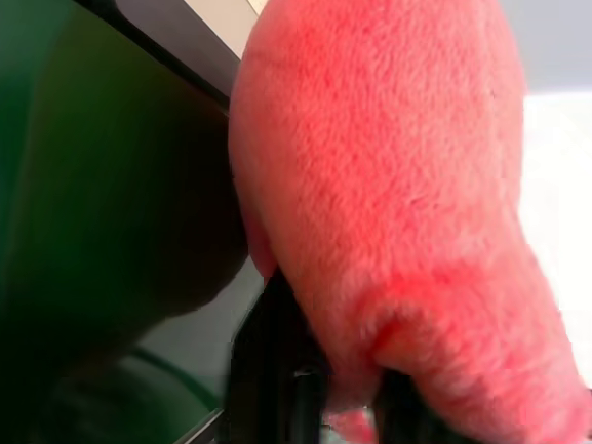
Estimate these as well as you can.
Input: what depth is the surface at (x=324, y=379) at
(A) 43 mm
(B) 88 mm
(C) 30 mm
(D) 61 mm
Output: D
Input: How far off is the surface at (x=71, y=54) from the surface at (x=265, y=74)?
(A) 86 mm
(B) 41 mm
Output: B
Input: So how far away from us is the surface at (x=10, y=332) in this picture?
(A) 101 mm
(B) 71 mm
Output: B
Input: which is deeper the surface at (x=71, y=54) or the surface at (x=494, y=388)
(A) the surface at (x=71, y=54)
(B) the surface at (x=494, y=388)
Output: A
